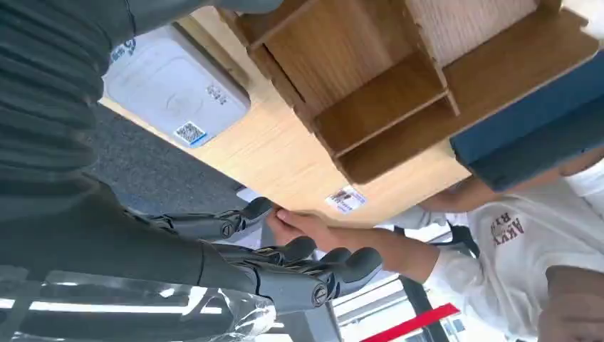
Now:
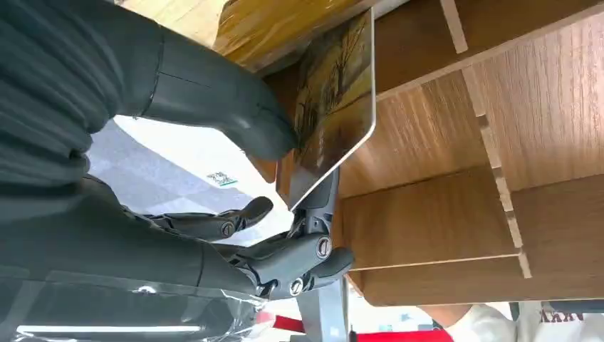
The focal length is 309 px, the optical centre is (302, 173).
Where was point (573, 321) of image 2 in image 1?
[517, 236]
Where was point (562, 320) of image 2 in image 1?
[509, 238]
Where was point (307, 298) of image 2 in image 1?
[291, 317]
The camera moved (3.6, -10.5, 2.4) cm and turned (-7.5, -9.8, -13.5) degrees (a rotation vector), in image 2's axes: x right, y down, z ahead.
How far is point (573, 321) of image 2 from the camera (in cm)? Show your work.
Match in image 1: (517, 236)
Lens distortion: small
Without the rotation = (517, 236) rotated by (7.5, 9.8, 13.5) degrees = (578, 261)
Parallax in y = 261 - 321 = -60 px
Pixels from centre = 261 - 173 = 88 px
Depth = (focal length · move down - pixels from centre · move ahead) / parallax = (309 · (-10.5) - 88 · 2.4) / (-60) = (-3244.5 - 211.2) / (-60) = -3455.7 / (-60) = 57.6 cm
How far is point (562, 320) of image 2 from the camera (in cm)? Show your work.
Match in image 1: (509, 238)
Lens distortion: small
Without the rotation = (509, 238) rotated by (7.5, 9.8, 13.5) degrees = (568, 261)
Parallax in y = 261 - 320 = -59 px
Pixels from centre = 261 - 173 = 88 px
Depth = (focal length · move down - pixels from centre · move ahead) / parallax = (309 · (-10.5) - 88 · 2.4) / (-59) = (-3244.5 - 211.2) / (-59) = -3455.7 / (-59) = 58.6 cm
